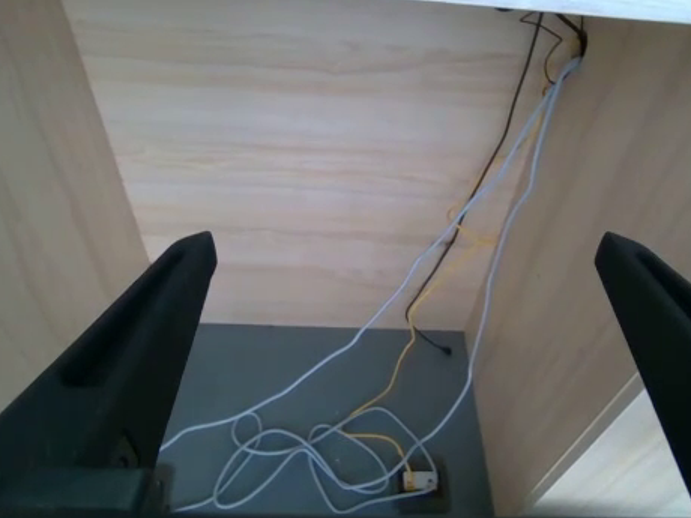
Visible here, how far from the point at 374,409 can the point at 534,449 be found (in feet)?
1.199

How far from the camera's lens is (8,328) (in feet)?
2.153

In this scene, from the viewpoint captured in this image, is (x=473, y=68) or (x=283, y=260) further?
(x=283, y=260)

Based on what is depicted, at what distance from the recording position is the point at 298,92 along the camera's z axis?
2.663ft

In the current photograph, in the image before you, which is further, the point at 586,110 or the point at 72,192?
the point at 72,192

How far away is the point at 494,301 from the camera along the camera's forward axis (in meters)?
1.011

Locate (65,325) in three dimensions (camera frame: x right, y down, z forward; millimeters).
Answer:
(-411, 99, 774)

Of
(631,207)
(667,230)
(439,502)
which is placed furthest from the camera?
(439,502)

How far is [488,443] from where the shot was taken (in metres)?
1.004

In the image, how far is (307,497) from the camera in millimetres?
980

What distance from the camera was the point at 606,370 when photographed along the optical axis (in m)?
0.613

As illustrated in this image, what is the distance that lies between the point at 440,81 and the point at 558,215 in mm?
275

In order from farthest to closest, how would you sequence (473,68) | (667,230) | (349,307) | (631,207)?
(349,307)
(473,68)
(631,207)
(667,230)

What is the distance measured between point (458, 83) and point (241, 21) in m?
0.336

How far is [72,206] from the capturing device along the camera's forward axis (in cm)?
78.1

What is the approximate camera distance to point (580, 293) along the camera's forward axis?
68.2 centimetres

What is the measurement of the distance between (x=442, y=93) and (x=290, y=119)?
24.8 centimetres

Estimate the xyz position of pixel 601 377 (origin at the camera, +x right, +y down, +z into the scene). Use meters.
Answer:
(0.326, 0.151, 0.624)

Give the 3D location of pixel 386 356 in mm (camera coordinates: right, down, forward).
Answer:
(98, 227, 1158)

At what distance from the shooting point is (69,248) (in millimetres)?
775

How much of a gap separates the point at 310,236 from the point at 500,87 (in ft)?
1.472

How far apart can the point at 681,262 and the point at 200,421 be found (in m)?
0.919
